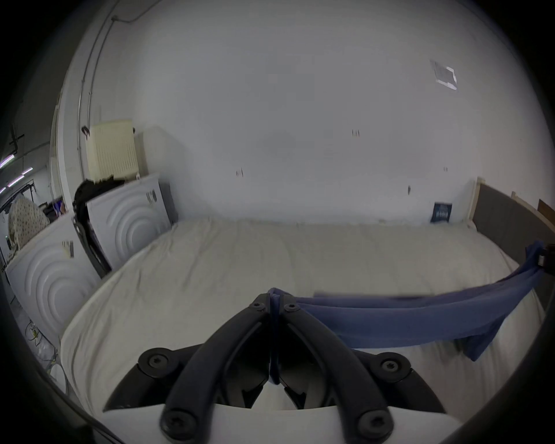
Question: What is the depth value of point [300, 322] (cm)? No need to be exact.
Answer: around 7 centimeters

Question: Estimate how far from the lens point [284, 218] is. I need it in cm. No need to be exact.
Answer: around 98 centimeters

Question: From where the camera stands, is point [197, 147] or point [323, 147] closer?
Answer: point [323, 147]

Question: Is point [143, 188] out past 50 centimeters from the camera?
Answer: yes

